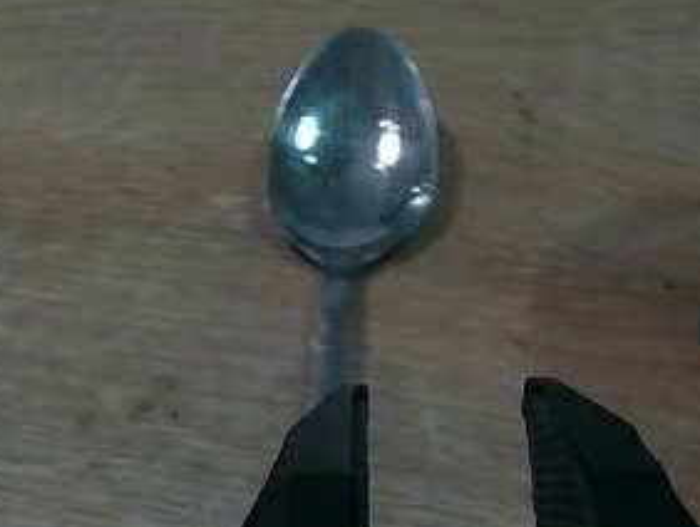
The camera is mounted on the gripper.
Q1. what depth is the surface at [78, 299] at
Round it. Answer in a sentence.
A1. That's 22 centimeters.

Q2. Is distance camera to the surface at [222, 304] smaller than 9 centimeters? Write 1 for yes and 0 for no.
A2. 0

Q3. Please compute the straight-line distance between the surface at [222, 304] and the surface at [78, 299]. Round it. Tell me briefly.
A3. Approximately 3 centimeters.

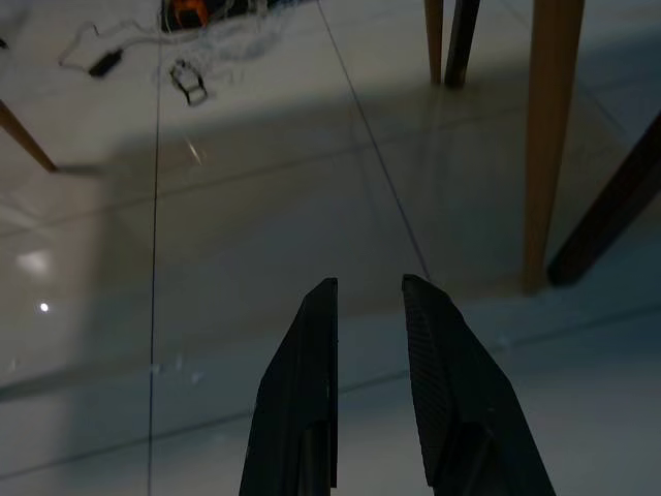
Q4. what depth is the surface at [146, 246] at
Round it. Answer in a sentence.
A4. That's 99 centimeters.

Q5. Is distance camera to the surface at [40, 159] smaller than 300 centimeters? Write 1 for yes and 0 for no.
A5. 1

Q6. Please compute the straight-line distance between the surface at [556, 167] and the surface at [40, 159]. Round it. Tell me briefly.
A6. Approximately 124 centimeters.

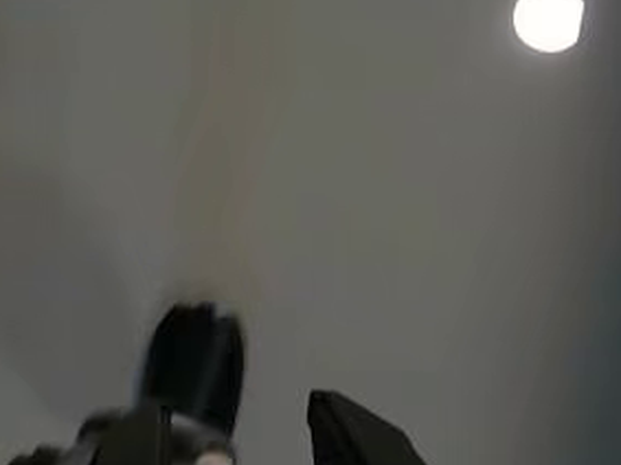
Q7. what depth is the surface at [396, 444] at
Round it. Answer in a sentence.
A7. That's 9 centimeters.

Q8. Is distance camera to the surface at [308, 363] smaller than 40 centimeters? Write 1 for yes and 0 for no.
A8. 0

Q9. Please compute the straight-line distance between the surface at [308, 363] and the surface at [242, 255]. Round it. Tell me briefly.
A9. Approximately 9 centimeters.

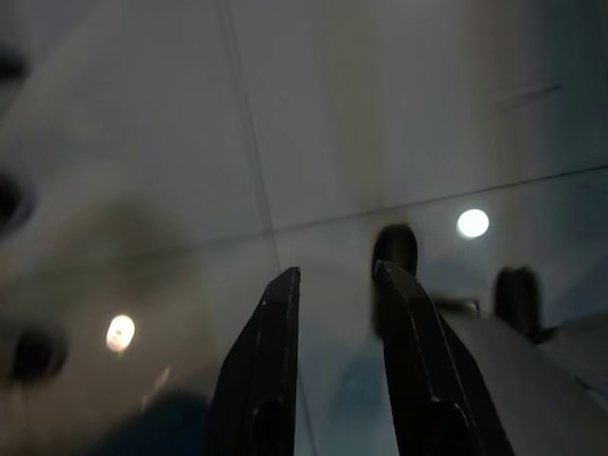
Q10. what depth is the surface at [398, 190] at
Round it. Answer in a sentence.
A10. That's 65 centimeters.

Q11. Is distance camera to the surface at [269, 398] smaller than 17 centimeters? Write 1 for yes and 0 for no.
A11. 1

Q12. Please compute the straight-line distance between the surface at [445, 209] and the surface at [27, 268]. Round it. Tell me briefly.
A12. Approximately 87 centimeters.

